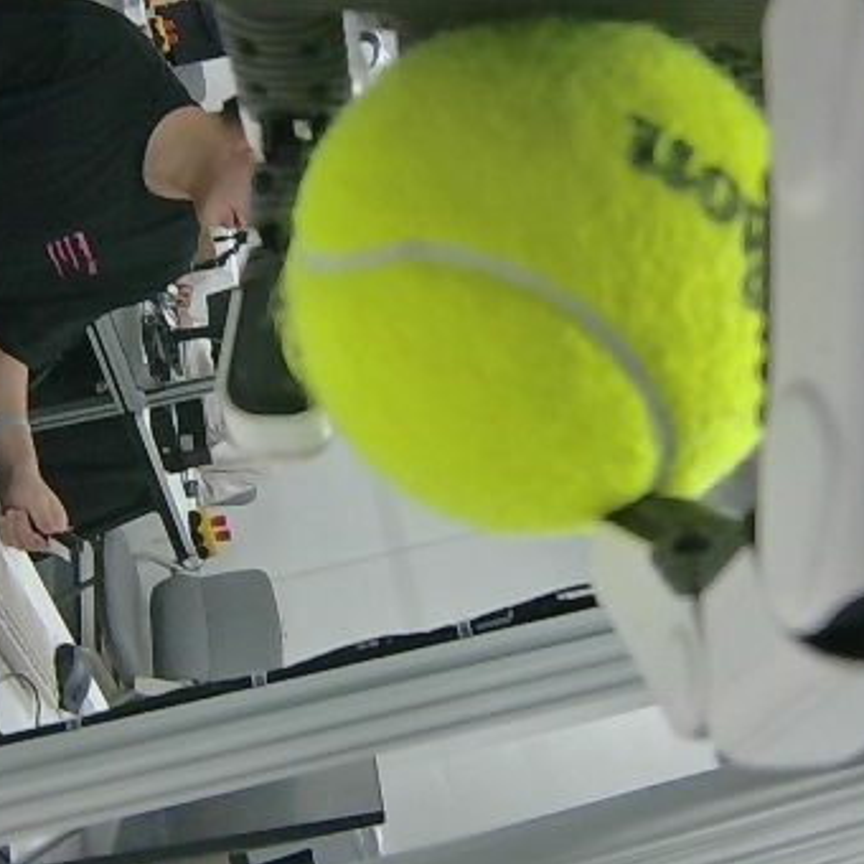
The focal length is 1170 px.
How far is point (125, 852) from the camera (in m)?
0.976
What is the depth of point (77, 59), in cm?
140.1
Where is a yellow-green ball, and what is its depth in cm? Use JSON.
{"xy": [527, 285], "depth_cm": 10.9}
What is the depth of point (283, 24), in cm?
14.3
